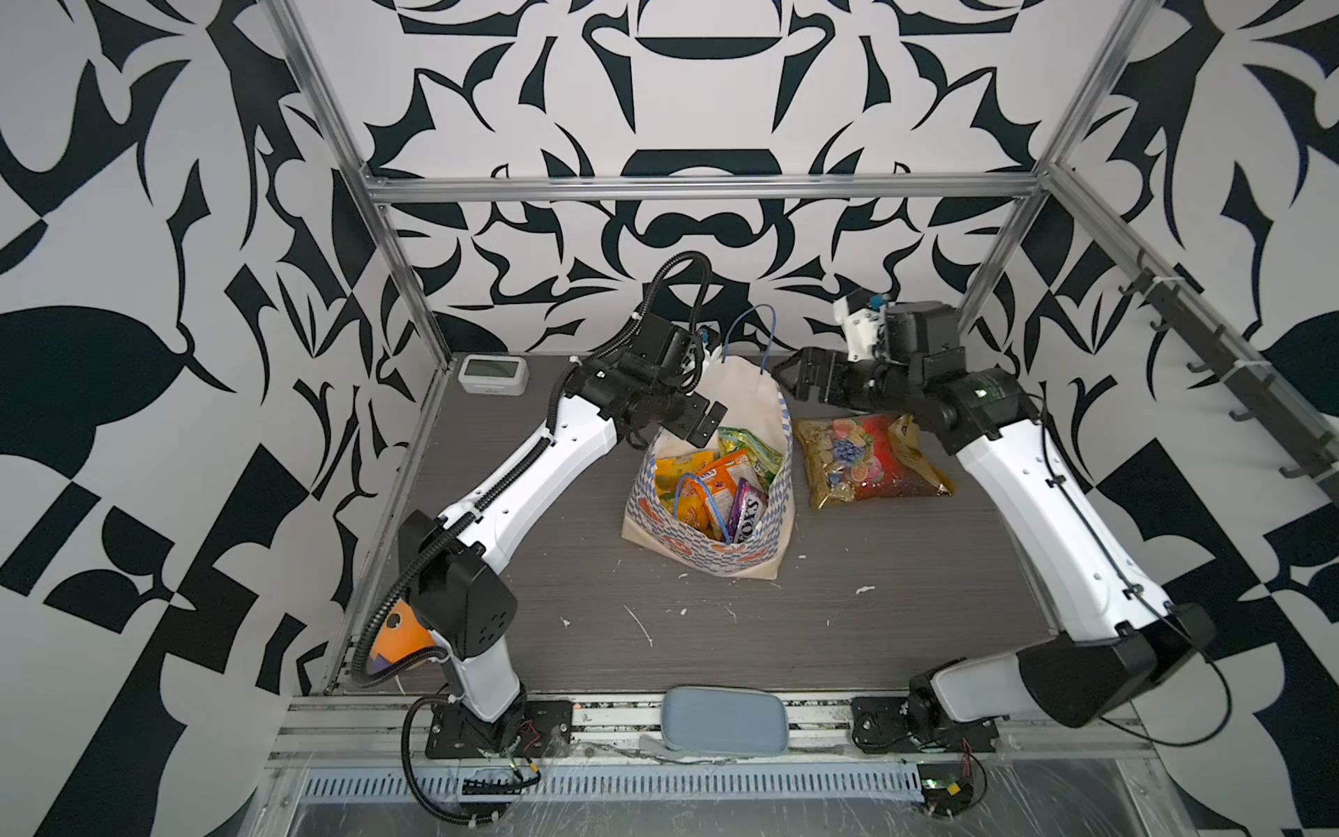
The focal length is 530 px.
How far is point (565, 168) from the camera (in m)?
0.938
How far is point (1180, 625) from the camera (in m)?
0.400
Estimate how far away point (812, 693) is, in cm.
79.1
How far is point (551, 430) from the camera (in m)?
0.512
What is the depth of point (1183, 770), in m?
0.721
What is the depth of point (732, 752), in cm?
72.0
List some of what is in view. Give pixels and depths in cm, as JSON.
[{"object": "grey-blue pouch", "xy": [697, 721], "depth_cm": 73.3}]
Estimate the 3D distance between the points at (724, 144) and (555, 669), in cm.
90.8
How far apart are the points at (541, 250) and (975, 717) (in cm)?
102.2
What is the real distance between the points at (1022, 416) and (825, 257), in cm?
69.3
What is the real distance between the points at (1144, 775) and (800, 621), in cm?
48.4
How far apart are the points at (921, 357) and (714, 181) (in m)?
0.577
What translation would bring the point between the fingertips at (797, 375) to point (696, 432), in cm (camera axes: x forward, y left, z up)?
-0.8, 14.1, -7.9
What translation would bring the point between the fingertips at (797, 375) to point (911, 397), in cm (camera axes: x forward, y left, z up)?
-19.9, -6.8, -3.5
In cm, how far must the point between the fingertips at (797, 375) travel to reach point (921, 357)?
21.9
